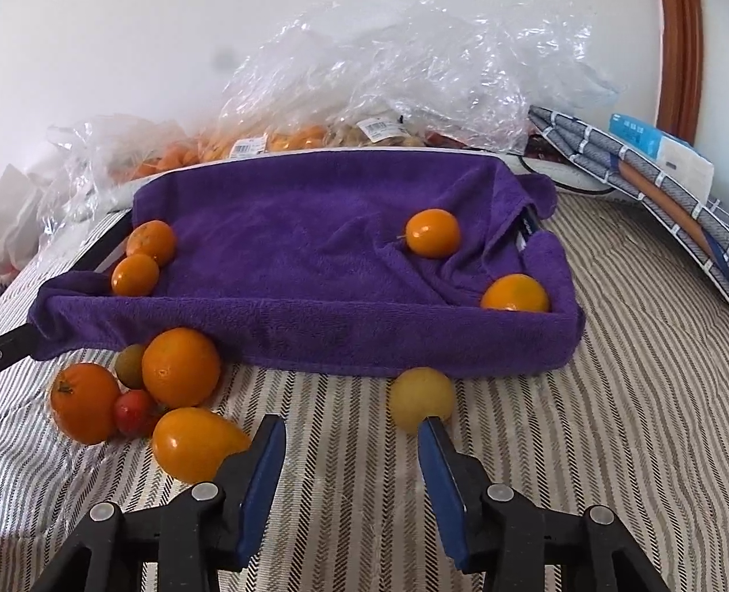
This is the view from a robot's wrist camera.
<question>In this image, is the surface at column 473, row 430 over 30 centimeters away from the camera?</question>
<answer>no</answer>
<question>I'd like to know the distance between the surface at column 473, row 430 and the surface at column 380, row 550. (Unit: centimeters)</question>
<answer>Roughly 6.3 centimeters in a straight line.</answer>
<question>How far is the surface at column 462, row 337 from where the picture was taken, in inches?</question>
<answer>Its depth is about 5.5 inches.</answer>
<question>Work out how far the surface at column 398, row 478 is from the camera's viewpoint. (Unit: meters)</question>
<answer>About 0.124 meters from the camera.</answer>
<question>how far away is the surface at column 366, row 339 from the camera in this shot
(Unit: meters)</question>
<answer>Close to 0.148 meters.</answer>
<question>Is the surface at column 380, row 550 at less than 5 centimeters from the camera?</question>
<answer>no</answer>
